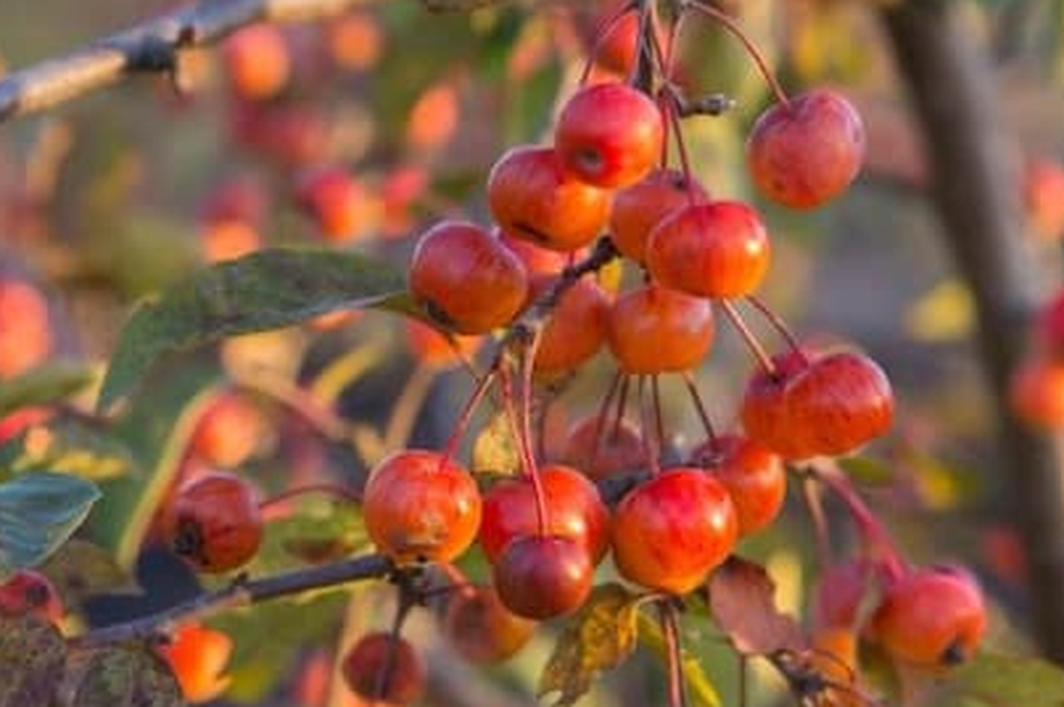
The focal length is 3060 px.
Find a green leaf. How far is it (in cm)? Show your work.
Pixel: (246, 304)
Endpoints: (112, 357), (397, 262)
Apparent span = √((397 − 112)² + (357 − 262)²) = 300 px
Real span ≈ 5.0 cm
Distance = focal length × real span / apparent span = 3060 × 5.0 / 300 = 51.0 cm
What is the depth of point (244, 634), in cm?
56.1
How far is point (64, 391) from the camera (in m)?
0.62
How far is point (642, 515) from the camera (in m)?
0.47
